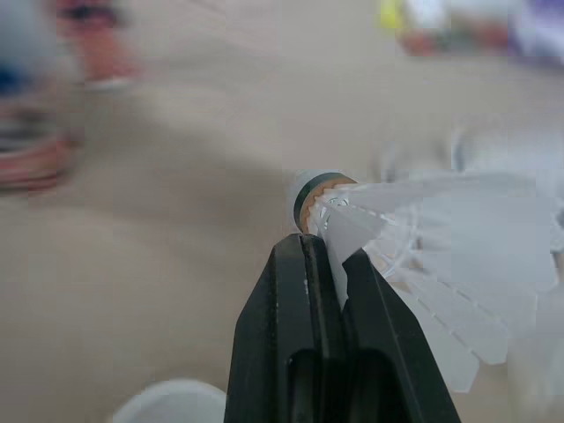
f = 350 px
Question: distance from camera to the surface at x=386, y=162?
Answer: About 24.1 centimetres.

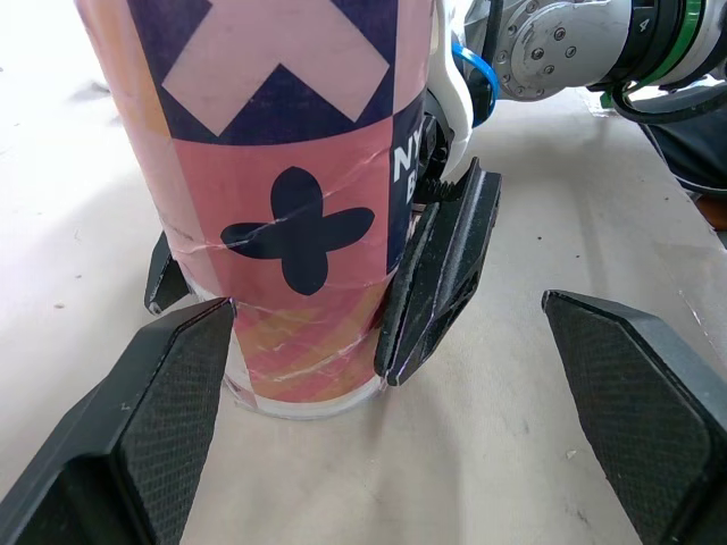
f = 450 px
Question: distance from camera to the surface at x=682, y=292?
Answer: About 16.2 centimetres.

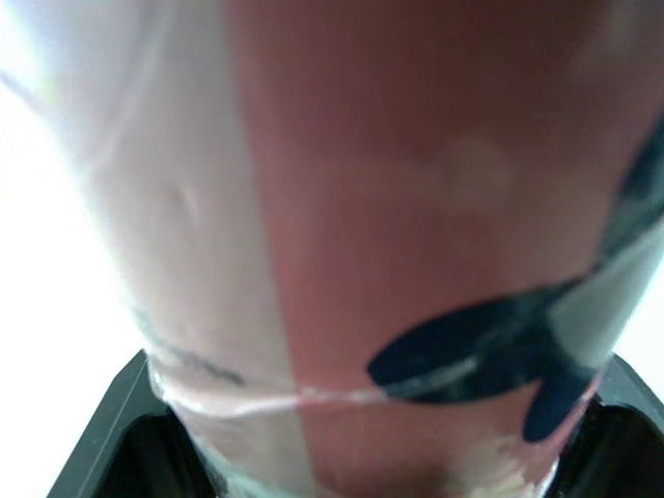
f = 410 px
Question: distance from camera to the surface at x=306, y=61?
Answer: About 4.2 centimetres.

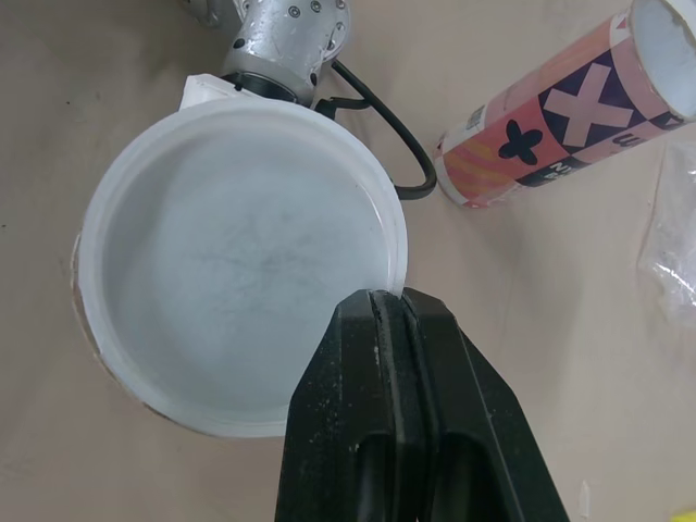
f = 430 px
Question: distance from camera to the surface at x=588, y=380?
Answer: About 34.8 centimetres.

